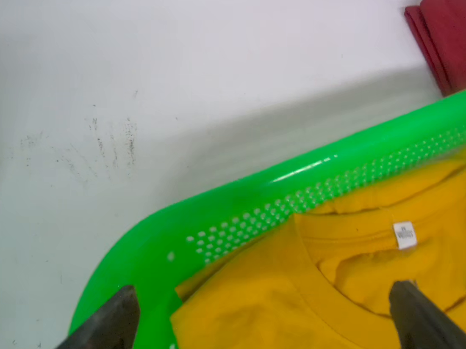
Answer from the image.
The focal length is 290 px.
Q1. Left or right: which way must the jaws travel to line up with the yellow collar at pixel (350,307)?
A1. right

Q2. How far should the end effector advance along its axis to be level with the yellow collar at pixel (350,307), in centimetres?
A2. ~6.4 cm

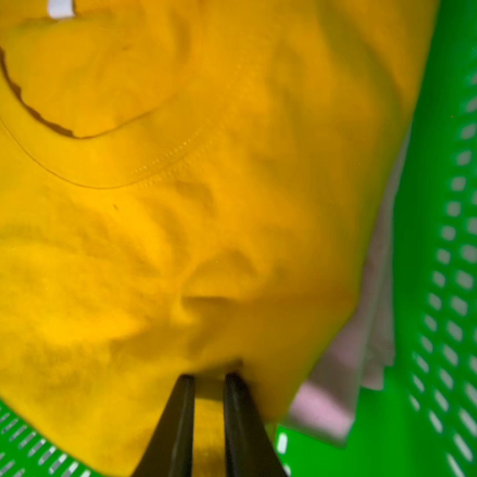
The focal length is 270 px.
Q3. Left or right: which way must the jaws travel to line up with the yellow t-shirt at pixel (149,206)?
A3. left

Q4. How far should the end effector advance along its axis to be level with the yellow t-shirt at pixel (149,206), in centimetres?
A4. ~3.5 cm

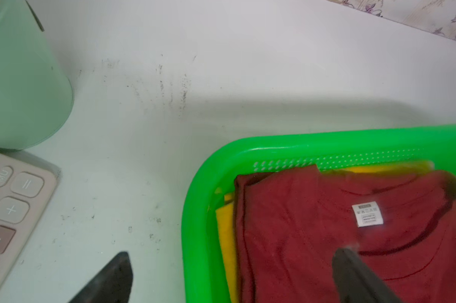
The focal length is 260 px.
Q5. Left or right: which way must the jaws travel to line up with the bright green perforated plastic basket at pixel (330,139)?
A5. right

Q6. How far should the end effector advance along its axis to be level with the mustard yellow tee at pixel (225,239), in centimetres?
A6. ~10.3 cm

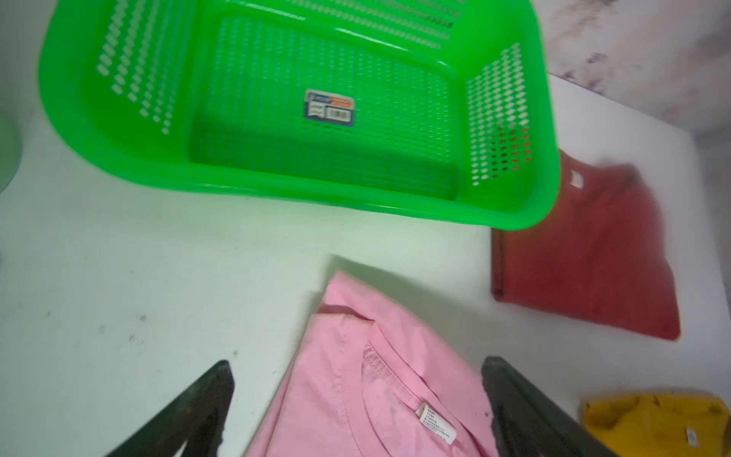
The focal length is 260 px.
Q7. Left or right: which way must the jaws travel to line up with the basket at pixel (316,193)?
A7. left

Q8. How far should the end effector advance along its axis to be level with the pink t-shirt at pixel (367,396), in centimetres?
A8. ~7.9 cm

